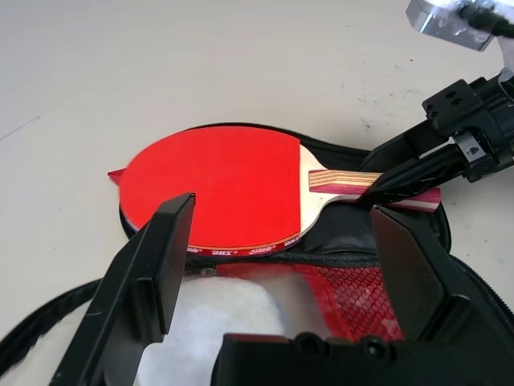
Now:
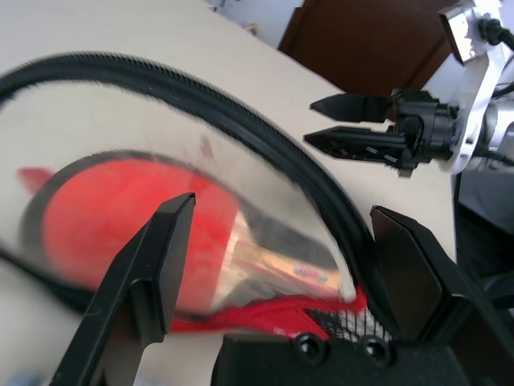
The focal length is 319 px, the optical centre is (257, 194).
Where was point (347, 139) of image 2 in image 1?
moved
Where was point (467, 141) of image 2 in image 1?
out of view
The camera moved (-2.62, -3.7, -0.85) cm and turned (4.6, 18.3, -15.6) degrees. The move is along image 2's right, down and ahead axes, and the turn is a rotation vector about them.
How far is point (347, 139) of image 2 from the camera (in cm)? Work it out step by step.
Same point in image 1: it moved, so can't triangulate
Estimated depth: about 24.9 cm
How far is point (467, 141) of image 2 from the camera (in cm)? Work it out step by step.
Same point in image 1: out of view, so can't triangulate
Estimated depth: about 24.4 cm
